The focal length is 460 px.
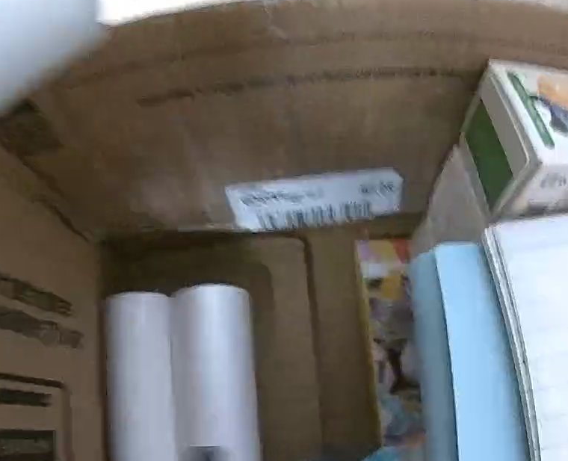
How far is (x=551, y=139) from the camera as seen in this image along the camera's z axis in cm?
13.2

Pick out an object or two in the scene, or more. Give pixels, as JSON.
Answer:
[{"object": "colourful card", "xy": [393, 342]}, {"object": "cardboard box", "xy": [187, 81]}]

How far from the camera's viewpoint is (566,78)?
5.83 inches

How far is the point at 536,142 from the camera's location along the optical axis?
0.131 meters

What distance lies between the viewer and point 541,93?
0.465 feet

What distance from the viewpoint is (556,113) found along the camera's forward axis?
5.43 inches
